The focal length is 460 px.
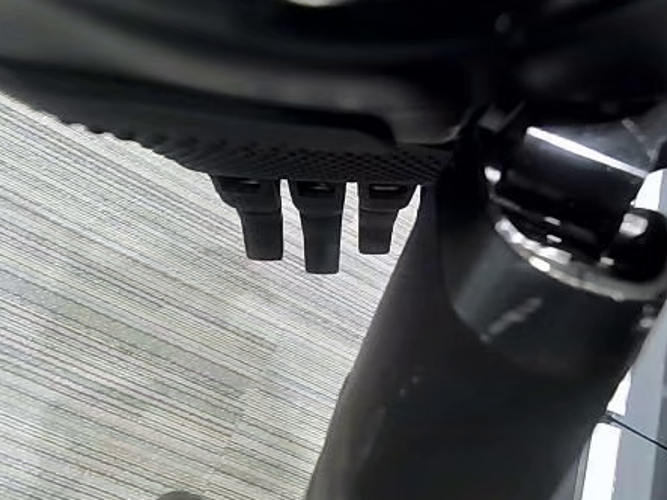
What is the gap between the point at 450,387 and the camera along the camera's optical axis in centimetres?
6.3

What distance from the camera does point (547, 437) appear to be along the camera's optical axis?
6.1cm

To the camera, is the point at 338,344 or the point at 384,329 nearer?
the point at 384,329

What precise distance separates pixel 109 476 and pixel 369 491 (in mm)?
581

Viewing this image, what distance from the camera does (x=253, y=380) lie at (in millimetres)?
618

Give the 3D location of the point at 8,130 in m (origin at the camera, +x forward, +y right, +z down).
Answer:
(0.614, -0.401, -0.148)

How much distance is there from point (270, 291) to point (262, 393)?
0.139 meters

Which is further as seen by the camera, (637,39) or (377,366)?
(377,366)

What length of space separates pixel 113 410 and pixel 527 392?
1.992 feet

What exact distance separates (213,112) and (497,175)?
3.8cm

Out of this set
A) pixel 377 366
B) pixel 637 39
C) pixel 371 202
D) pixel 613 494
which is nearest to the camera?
pixel 637 39

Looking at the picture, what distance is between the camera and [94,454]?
1.804ft

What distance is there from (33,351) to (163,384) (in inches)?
5.69

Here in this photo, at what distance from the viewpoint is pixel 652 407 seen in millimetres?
579

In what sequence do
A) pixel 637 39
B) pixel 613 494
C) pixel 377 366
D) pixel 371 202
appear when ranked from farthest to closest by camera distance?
pixel 613 494 → pixel 371 202 → pixel 377 366 → pixel 637 39

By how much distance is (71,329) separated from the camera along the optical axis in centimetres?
57.7

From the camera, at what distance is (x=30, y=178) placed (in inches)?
23.87

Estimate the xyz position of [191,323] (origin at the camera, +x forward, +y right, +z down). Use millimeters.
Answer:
(616, -183, 96)

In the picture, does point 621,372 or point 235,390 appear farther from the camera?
point 235,390

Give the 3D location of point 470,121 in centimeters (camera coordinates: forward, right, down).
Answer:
(5.9, 1.8, -1.7)

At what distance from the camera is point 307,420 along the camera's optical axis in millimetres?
621

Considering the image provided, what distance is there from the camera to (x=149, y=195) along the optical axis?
0.641 m

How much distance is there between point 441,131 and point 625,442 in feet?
2.189
